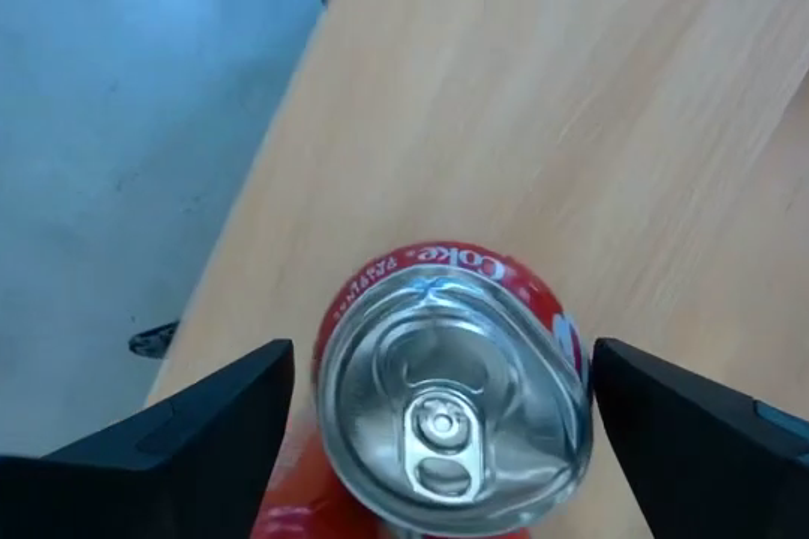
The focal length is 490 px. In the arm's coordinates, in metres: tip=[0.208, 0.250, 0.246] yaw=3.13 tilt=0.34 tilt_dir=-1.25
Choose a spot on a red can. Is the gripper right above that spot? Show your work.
Red can: at (456, 396)
Where the gripper would land: (437, 359)
Offset right in the picture ≈ 0.005 m
Offset up in the picture ≈ -0.005 m
Picture right, in the arm's axes = (cos(yaw), sin(yaw)) = (cos(3.13), sin(3.13)) = (-1.000, 0.012)
Picture up, in the arm's axes = (-sin(yaw), cos(yaw)) = (-0.012, -1.000)
Move = offset right · picture right + offset up · picture up = 0.005 · (-1.000, 0.012) + (-0.005) · (-0.012, -1.000) = (-0.005, 0.005) m
Goal = tip + move = (0.208, 0.250) + (-0.005, 0.005) = (0.203, 0.255) m
Length of the move = √((-0.005)² + 0.005²) = 0.007 m
Lined up (within 0.02 m)? 0.007 < 0.02, so yes
